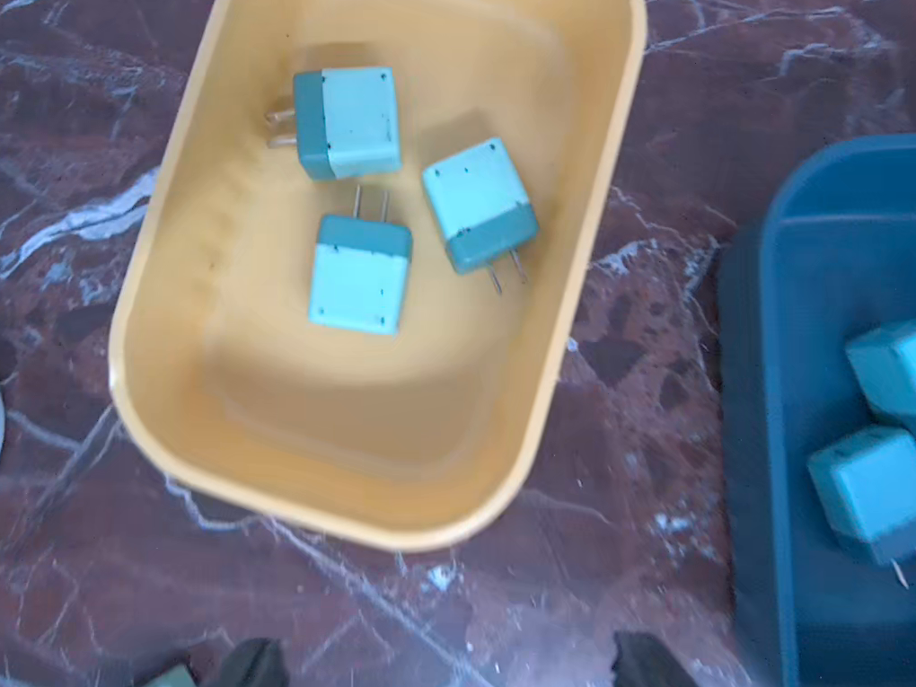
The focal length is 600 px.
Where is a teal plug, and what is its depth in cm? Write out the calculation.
Location: (477, 195)
Edge pixels: (443, 238), (529, 202)
Apparent span = sqrt((529 - 443)^2 + (238 - 202)^2) = 93 px
Real span: about 4.1 cm
Depth = focal length * real span / apparent span = 600 * 4.1 / 93 = 26.5 cm
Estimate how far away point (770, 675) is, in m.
0.238
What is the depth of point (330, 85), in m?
0.268
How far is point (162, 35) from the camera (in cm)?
29.9
